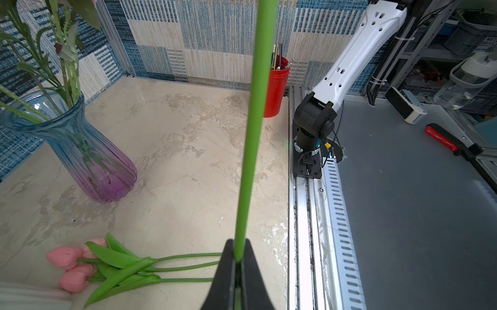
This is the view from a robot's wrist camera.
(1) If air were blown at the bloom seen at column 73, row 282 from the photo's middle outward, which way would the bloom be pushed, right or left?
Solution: Left.
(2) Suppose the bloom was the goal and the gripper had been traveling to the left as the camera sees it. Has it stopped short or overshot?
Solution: Stopped short.
